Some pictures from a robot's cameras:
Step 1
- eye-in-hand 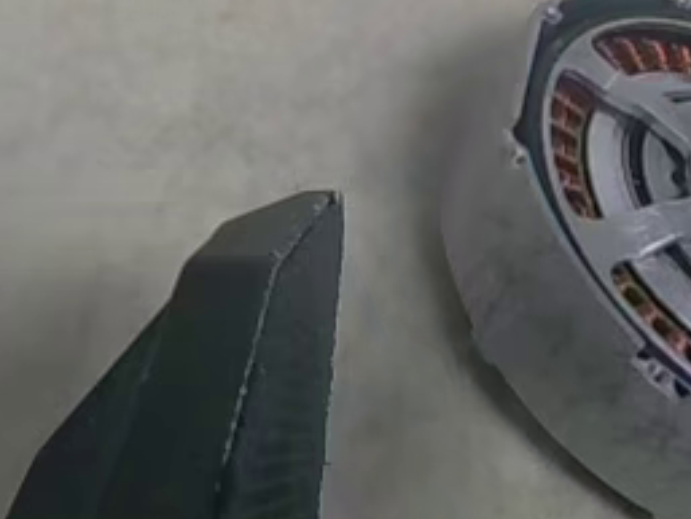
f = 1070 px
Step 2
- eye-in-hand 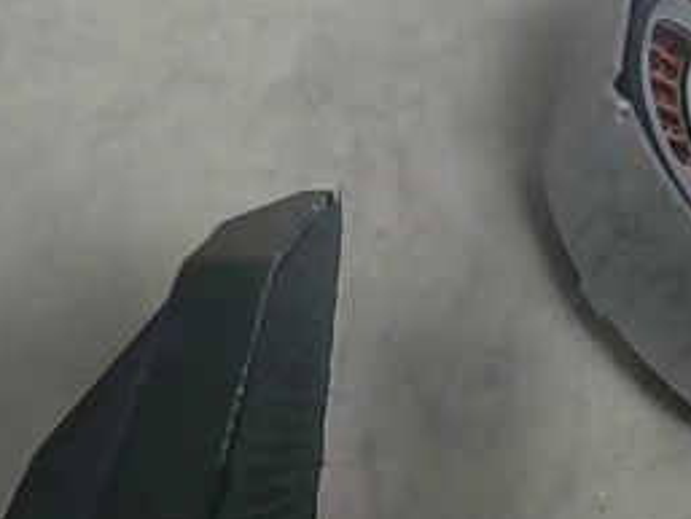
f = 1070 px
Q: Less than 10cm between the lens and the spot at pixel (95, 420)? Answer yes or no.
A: Yes
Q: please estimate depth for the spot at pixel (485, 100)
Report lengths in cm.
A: 16.2cm
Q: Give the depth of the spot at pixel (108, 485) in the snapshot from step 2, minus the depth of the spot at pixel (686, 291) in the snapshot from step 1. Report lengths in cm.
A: -6.4cm
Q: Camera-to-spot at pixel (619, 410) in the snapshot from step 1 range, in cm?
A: 12.7cm
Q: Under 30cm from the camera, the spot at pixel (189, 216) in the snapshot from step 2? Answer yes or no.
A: Yes
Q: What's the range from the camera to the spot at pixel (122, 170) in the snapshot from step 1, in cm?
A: 13.6cm
